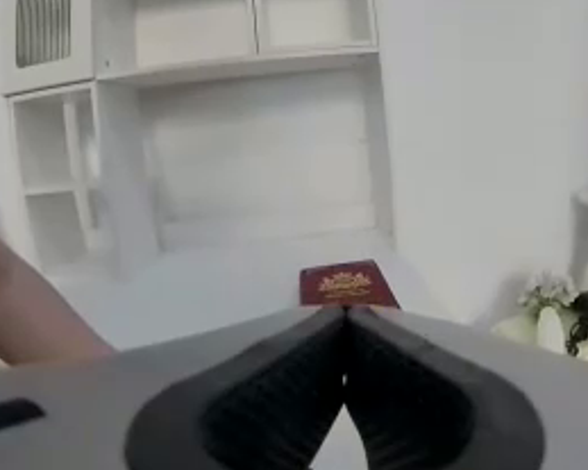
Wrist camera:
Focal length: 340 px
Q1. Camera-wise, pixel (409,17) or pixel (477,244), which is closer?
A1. pixel (409,17)

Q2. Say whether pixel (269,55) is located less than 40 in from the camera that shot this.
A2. yes

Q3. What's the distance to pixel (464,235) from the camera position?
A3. 42.1 in

